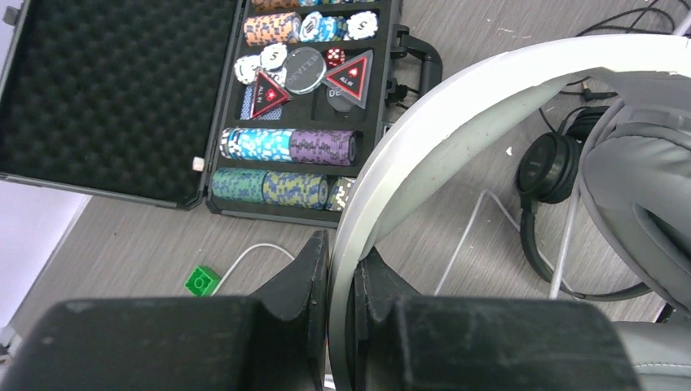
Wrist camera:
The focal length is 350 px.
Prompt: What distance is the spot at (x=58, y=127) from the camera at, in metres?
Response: 0.382m

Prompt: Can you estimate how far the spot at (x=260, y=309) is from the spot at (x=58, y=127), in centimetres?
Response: 46.7cm

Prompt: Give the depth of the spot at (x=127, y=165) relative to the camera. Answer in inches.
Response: 16.3in

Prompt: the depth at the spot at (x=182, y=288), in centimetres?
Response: 47.9cm

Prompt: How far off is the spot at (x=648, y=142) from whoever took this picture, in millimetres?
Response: 126mm

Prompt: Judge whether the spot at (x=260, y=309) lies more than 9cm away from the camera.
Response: no

